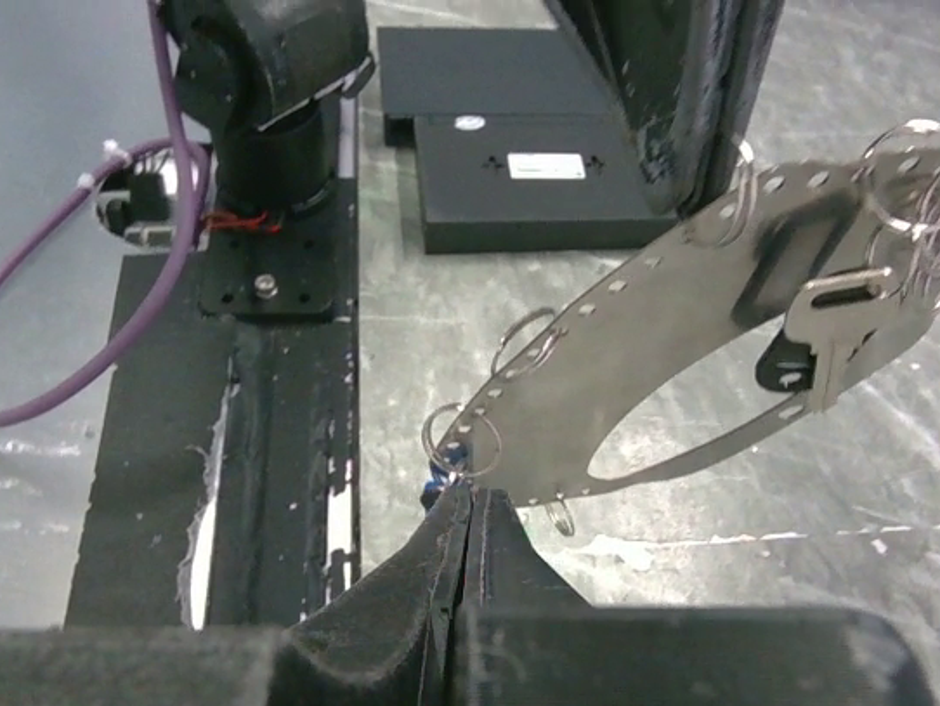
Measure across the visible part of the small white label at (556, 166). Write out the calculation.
Real size ≈ 4.7 cm
Edge pixels: (509, 166), (583, 166)
Apparent size = 583 - 509 = 74 px
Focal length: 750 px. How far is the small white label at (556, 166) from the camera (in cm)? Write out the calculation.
Depth = focal length × real size / apparent size = 750 × 4.7 / 74 = 47.6 cm
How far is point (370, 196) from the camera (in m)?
0.47
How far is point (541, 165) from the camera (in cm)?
46.5
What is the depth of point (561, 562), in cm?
35.1
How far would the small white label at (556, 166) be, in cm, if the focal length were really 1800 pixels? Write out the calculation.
Depth = focal length × real size / apparent size = 1800 × 4.7 / 74 = 114.3 cm
